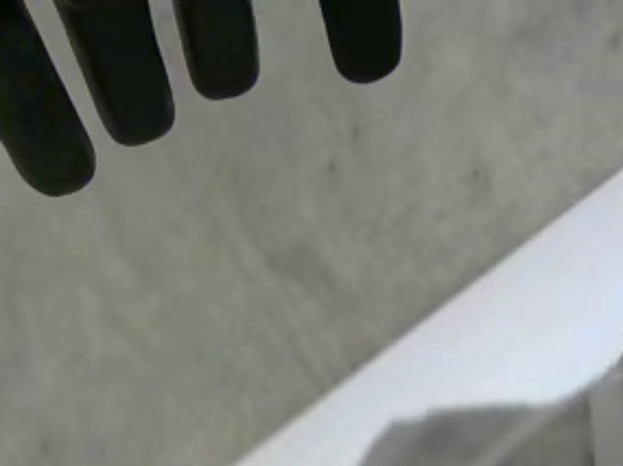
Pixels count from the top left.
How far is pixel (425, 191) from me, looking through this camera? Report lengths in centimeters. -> 74.7
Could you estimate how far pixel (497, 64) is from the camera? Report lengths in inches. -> 30.4
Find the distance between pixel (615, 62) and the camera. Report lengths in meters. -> 0.815
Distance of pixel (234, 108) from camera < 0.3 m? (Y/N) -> N
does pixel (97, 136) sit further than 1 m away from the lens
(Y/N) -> N
